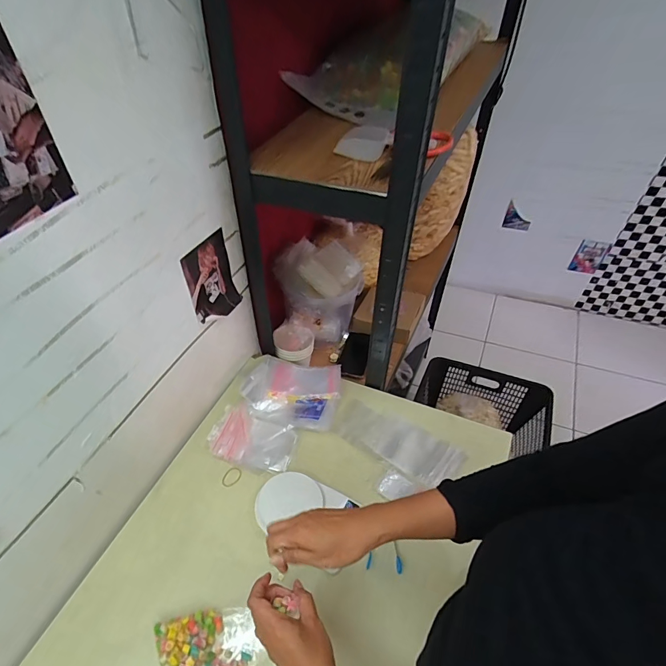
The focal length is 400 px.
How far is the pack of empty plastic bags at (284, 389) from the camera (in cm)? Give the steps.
Endpoints: (241, 385), (338, 399)
Physical span ≈ 21.5 cm
Span in pixels = √((338 − 241)² + (399 − 385)²) = 98 px
Distance from the camera = focal length × physical span ÷ span in pixels = 400 × 21.5 ÷ 98 = 87.8 cm
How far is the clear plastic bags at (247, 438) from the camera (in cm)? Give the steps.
Endpoints: (214, 426), (290, 460)
Physical span ≈ 17.0 cm
Span in pixels = √((290 − 214)² + (460 − 426)²) = 83 px
Distance from the camera = focal length × physical span ÷ span in pixels = 400 × 17.0 ÷ 83 = 81.9 cm
